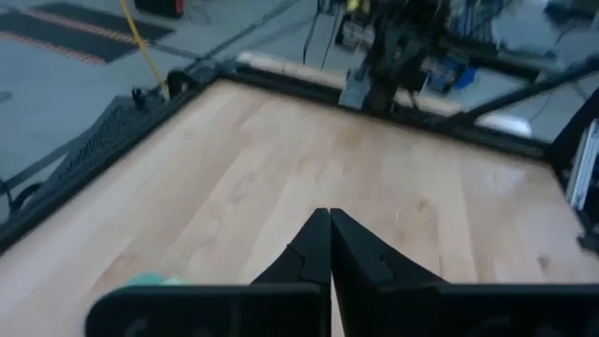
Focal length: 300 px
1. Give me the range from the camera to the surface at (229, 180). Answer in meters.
Looks like 0.463 m.
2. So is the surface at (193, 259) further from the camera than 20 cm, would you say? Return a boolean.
True
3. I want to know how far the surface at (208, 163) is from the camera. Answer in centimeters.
About 48.6 cm.
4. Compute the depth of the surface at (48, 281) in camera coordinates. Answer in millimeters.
Approximately 318 mm.
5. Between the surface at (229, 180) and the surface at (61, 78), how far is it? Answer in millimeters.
2592 mm
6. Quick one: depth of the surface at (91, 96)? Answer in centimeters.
Approximately 213.2 cm.
